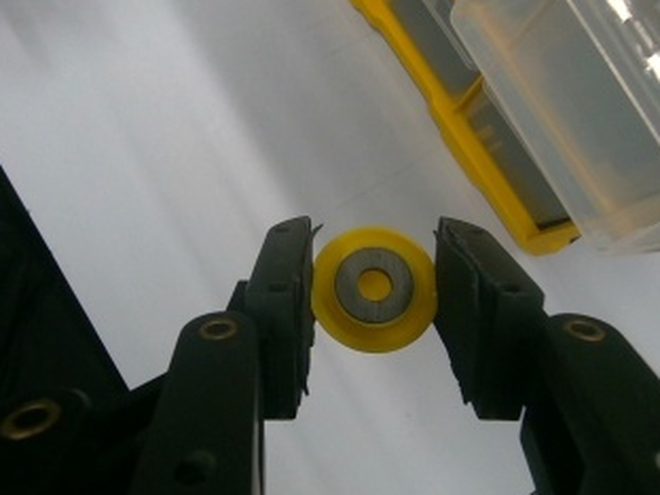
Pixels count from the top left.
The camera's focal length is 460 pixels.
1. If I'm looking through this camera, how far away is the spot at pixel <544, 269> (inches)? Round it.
15 in.
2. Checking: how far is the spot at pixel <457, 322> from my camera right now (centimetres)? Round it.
9 cm.
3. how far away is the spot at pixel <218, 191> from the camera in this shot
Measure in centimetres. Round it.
38 cm.
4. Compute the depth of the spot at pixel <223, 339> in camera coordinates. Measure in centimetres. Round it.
7 cm.
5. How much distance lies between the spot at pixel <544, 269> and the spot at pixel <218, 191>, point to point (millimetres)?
284 mm.
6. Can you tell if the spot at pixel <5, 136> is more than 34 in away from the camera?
No.
